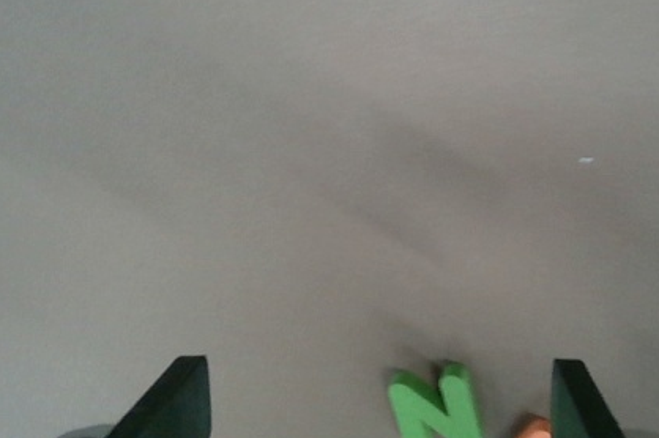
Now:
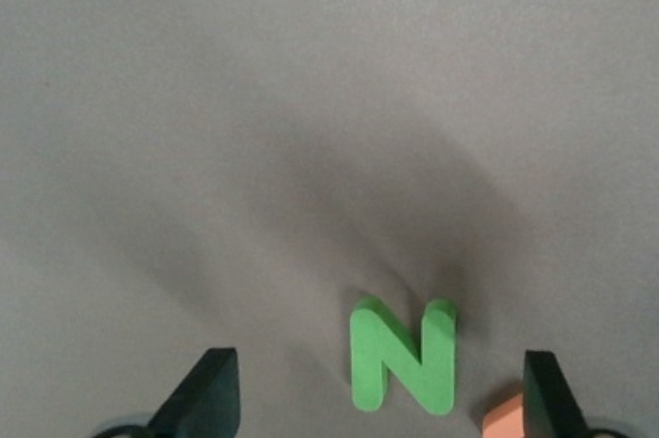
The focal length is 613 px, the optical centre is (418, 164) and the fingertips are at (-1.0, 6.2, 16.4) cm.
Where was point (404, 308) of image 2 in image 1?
[428, 374]
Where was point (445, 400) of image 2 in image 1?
out of view
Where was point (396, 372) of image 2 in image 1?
[432, 425]
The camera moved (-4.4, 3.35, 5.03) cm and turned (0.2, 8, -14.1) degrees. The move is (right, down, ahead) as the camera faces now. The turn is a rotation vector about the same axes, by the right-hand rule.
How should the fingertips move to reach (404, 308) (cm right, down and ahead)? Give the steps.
Same point in image 1: (428, 374)
Lens distortion: small
With the camera's turn undone = (428, 374) rotated by (-0.2, -8, 14.1) degrees = (290, 365)
Disparity in x = 290 - 404 = -114 px
Pixels from centre = 290 - 418 = -128 px
Depth = (focal length * move right - pixels from centre * move ahead) / disparity = (613 * (-4.4) - (-128) * 5.03) / (-114) = (-2697.2 - (-643.84)) / (-114) = -2053.36 / (-114) = 18.0 cm
Right of the camera = (x - centre x) * depth / focal length = (404 - 418) * 18.0 / 613 = -0.4 cm
Down from the camera = (y - centre y) * depth / focal length = (308 - 164) * 18.0 / 613 = 4.2 cm
Offset = (right, down, depth) - fingertips = (-0.4, 4.2, 18.0) - (-1.0, 6.2, 16.4) = (0.6, -2.0, 1.6) cm
Is that point where the fingertips would close? no
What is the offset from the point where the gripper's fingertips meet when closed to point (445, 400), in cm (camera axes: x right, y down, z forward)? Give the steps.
Same point in image 1: out of view, so can't triangulate
Depth ~ 17.4 cm
Right of the camera = (x - centre x) * depth / focal length = (445 - 418) * 17.4 / 613 = 0.8 cm
Down from the camera = (y - centre y) * depth / focal length = (400 - 164) * 17.4 / 613 = 6.7 cm
Offset = (right, down, depth) - fingertips = (0.8, 6.7, 17.4) - (-1.0, 6.2, 16.4) = (1.8, 0.5, 1.0) cm
Is that point where the fingertips would close? maybe
